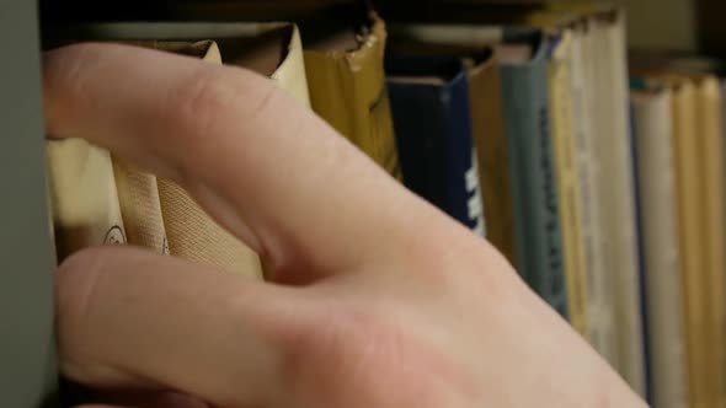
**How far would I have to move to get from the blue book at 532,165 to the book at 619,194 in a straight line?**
9.7 centimeters

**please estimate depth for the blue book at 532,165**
60.7 centimeters

